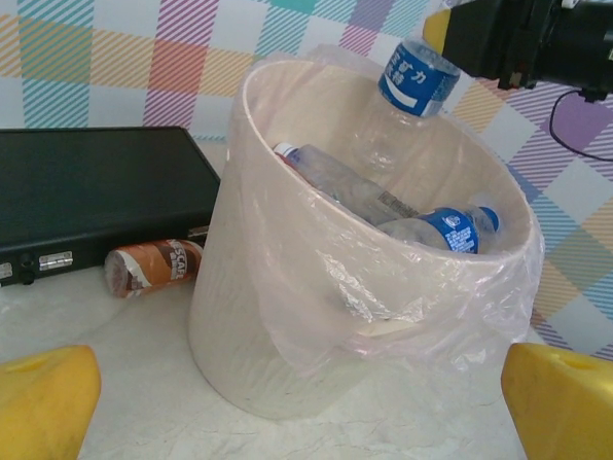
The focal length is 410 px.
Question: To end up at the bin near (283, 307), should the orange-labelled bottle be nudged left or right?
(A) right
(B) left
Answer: (A) right

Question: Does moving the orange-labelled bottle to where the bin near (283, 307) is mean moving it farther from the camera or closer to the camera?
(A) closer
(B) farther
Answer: (A) closer

